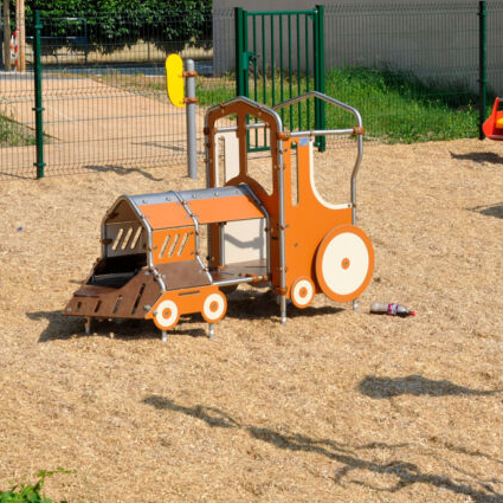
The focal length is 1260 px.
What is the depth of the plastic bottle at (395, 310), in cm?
779.9
